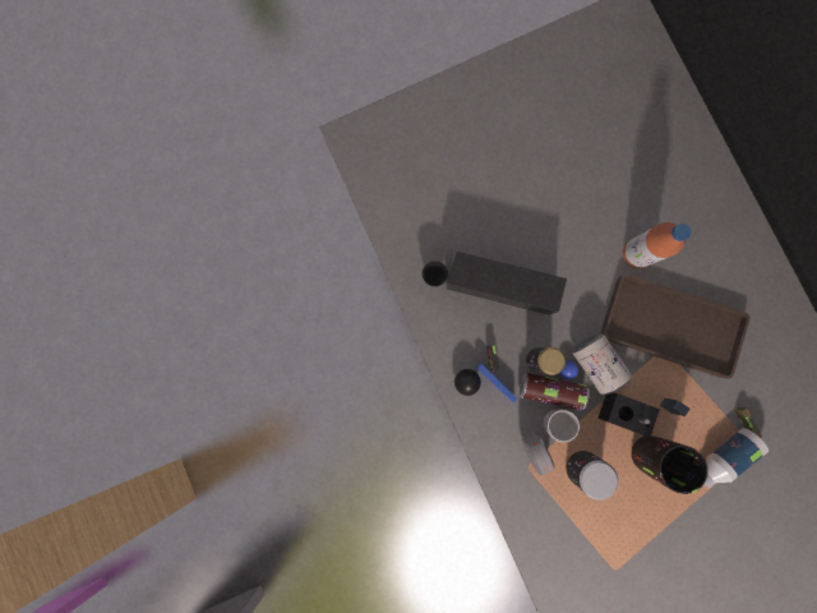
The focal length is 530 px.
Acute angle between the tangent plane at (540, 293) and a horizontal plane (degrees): 0°
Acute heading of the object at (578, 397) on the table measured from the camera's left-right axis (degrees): 12°
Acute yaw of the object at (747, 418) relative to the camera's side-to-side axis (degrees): 64°
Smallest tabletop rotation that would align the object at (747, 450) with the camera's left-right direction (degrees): 38°
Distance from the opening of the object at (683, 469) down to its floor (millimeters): 146 millimetres
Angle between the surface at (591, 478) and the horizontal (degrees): 0°
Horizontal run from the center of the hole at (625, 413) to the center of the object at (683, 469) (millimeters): 115 millimetres
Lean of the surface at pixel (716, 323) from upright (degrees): 90°
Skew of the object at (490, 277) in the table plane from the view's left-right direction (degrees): 14°
